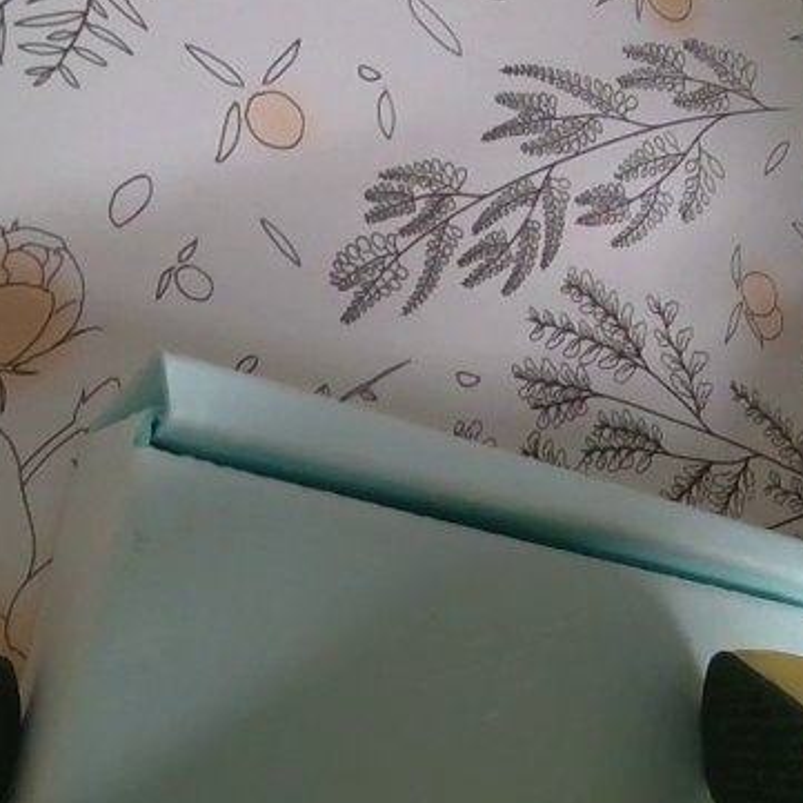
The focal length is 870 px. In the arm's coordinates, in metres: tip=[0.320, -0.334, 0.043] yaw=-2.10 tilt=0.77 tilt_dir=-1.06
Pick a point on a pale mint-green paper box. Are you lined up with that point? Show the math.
Pale mint-green paper box: at (365, 659)
Spot straight below the gripper: (362, 694)
Gap right in the image ~ -0.005 m
Gap up in the image ~ 0.005 m
Image right, in the arm's axes = (cos(yaw), sin(yaw)) = (cos(-2.10), sin(-2.10)) = (-0.505, -0.863)
Image up, in the arm's axes = (-sin(yaw), cos(yaw)) = (0.863, -0.505)
Move = gap right * image right + gap up * image up = -0.005 * (-0.505, -0.863) + 0.005 * (0.863, -0.505) = (0.007, 0.002) m
Goal = tip + move = (0.320, -0.334) + (0.007, 0.002) = (0.327, -0.332) m
Distance to move = sqrt(0.007**2 + 0.002**2) = 0.007 m
Lined up (within 0.02 m)? 0.007 < 0.02, so yes
